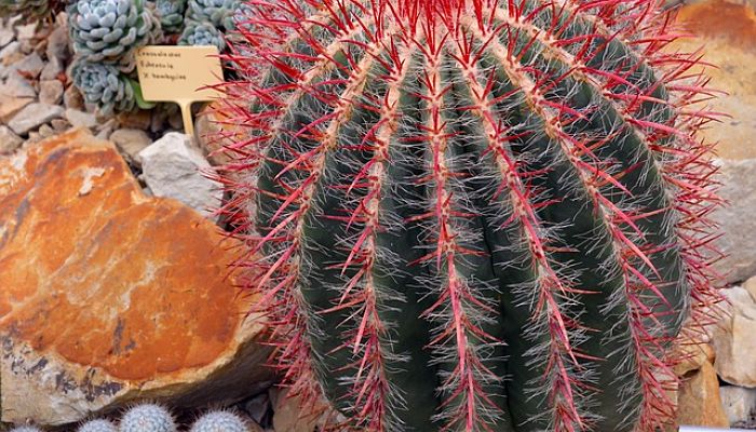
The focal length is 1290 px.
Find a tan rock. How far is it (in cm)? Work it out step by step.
Position in the image: (701, 400)
Endpoints: (701, 366), (703, 424)
Size in pixels = sqrt((703 - 701)^2 + (424 - 366)^2) = 58 px
Real size ≈ 4.6 cm
Depth = focal length * real size / size in pixels = 1290 * 4.6 / 58 = 102.3 cm
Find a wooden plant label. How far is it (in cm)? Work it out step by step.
Position in the image: (179, 76)
Endpoints: (136, 66), (221, 93)
Size in pixels = sqrt((221 - 136)^2 + (93 - 66)^2) = 89 px
Real size ≈ 8.4 cm
Depth = focal length * real size / size in pixels = 1290 * 8.4 / 89 = 121.8 cm
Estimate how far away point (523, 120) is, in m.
0.803
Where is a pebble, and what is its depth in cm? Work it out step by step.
Position in the image: (34, 117)
Endpoints: (9, 125), (62, 107)
Size in pixels = sqrt((62 - 9)^2 + (125 - 107)^2) = 56 px
Real size ≈ 5.6 cm
Depth = focal length * real size / size in pixels = 1290 * 5.6 / 56 = 129.0 cm
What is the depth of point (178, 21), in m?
1.258
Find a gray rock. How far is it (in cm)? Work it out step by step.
Position in the image: (179, 173)
Endpoints: (150, 145), (214, 218)
Size in pixels = sqrt((214 - 150)^2 + (218 - 145)^2) = 97 px
Real size ≈ 8.8 cm
Depth = focal length * real size / size in pixels = 1290 * 8.8 / 97 = 117.0 cm
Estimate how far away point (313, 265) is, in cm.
83.7
